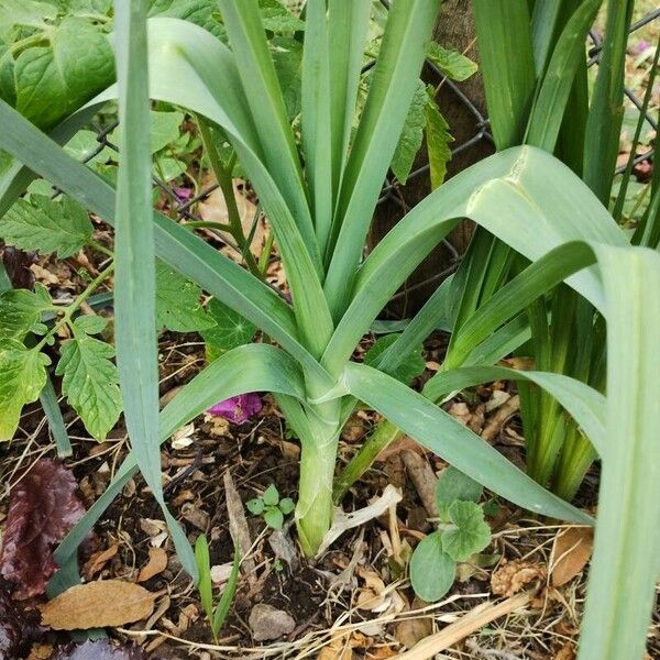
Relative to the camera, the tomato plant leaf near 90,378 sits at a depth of 73.7 cm.
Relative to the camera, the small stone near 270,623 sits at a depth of 80.2 cm.
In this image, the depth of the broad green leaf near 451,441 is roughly 67.1 cm.
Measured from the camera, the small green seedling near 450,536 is 78.2 cm away.
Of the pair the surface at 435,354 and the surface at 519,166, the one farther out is the surface at 435,354.
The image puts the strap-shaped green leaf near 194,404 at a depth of 66.6 cm.
